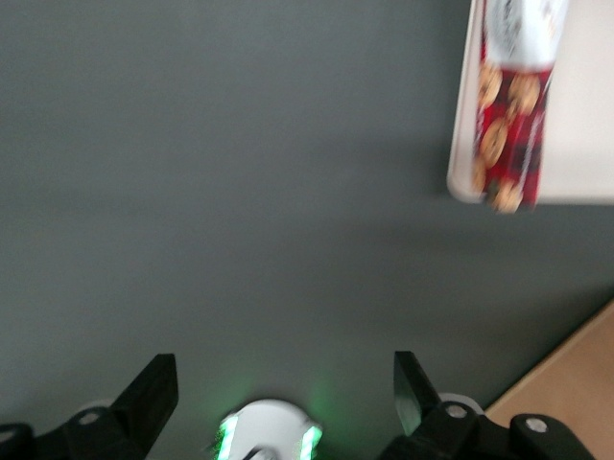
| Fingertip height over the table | 35.1 centimeters |
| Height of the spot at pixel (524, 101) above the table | 7.2 centimeters |
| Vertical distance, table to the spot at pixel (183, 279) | 0.0 centimeters |
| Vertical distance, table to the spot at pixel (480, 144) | 3.4 centimeters |
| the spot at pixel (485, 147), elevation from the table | 4.3 centimeters |
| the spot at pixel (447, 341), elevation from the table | 0.0 centimeters |
